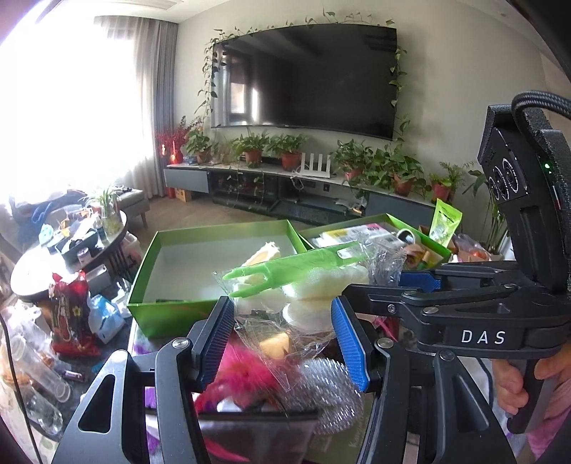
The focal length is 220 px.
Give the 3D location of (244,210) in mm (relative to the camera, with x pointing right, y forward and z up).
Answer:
(-336, 1843, 292)

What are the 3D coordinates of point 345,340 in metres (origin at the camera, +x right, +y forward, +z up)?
(0.028, 0.092, -0.044)

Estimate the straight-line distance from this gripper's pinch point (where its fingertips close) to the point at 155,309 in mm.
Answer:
190

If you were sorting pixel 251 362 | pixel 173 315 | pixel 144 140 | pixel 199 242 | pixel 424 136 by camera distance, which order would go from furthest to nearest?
1. pixel 144 140
2. pixel 424 136
3. pixel 199 242
4. pixel 173 315
5. pixel 251 362

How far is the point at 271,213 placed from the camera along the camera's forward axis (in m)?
1.623

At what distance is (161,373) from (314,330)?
9.2 centimetres

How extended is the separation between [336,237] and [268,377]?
24.5cm

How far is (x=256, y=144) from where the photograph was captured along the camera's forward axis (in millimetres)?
1558

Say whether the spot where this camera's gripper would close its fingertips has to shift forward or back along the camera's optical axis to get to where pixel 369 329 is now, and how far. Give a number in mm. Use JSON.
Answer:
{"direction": "back", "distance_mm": 43}

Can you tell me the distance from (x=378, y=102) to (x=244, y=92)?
1.085 meters

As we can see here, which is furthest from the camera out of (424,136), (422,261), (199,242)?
(424,136)

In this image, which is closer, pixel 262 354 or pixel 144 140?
pixel 262 354

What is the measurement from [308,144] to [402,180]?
0.756 m

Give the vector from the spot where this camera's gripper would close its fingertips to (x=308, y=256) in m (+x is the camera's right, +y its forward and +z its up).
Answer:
(0.015, 0.011, 0.027)

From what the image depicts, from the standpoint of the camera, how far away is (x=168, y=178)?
200.3cm

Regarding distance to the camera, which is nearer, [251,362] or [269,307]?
[269,307]

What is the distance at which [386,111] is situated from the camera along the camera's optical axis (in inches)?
46.18

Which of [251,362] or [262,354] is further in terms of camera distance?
[251,362]

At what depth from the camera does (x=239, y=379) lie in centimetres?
14.7

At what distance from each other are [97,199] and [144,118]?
1.786 meters

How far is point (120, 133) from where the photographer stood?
5.204ft

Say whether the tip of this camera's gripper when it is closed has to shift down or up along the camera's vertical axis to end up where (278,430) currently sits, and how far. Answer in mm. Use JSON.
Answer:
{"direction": "down", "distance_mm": 111}

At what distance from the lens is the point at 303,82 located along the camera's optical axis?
130.6cm

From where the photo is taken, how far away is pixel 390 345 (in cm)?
7.2

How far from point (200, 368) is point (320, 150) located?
1.668m

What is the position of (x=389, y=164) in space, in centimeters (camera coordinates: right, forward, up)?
(63.2, 116.2, 48.5)

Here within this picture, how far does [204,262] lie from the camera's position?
0.395 meters
